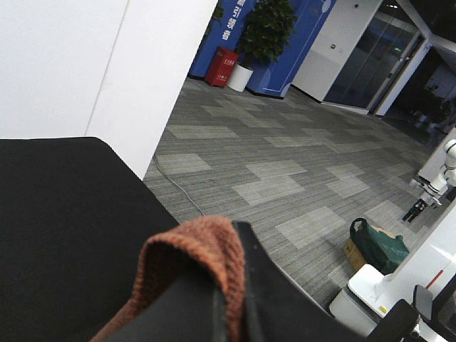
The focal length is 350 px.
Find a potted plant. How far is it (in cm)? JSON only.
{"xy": [267, 29], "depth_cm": 529.1}
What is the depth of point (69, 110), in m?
1.125
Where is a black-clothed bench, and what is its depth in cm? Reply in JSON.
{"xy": [65, 228], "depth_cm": 82.0}
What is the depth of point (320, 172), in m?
4.012
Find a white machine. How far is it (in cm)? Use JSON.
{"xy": [440, 176], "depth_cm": 178.7}
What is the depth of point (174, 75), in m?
1.405
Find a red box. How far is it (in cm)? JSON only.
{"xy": [222, 65], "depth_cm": 526.9}
